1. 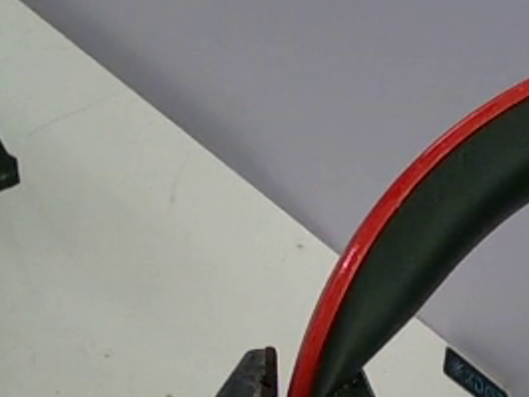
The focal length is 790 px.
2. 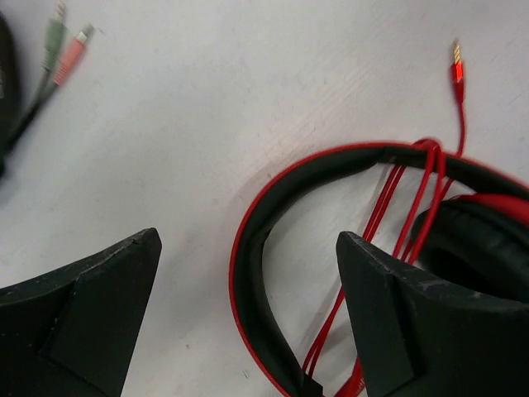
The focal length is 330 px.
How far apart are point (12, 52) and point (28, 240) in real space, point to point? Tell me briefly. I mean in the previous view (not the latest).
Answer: Just about 14.6 centimeters.
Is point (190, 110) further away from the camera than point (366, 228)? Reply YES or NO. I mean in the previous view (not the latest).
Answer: YES
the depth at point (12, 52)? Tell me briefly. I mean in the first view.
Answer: About 59.9 centimeters from the camera.
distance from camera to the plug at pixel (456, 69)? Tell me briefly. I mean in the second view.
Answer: 20.6 centimeters from the camera.
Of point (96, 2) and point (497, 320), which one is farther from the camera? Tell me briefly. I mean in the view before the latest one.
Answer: point (497, 320)
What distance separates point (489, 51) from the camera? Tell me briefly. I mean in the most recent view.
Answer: It's roughly 20.7 centimeters from the lens.
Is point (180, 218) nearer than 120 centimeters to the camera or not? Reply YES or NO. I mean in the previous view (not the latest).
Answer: YES
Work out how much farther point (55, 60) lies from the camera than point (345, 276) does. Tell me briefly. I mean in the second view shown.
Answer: Looks like 9.0 centimeters.
